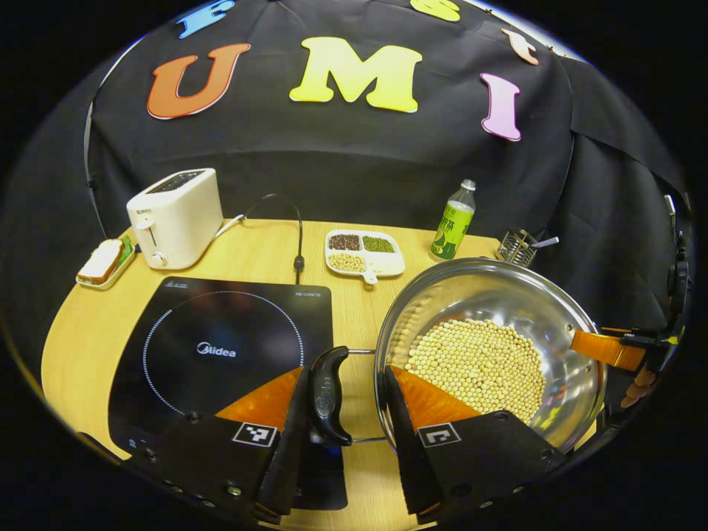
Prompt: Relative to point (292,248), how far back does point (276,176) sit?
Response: 0.106 m

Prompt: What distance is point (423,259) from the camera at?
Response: 0.495 m

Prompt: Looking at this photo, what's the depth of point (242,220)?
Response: 0.551 m

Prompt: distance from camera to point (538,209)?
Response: 0.647 m

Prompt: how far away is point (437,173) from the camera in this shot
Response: 0.621 m

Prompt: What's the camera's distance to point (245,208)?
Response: 0.617 m

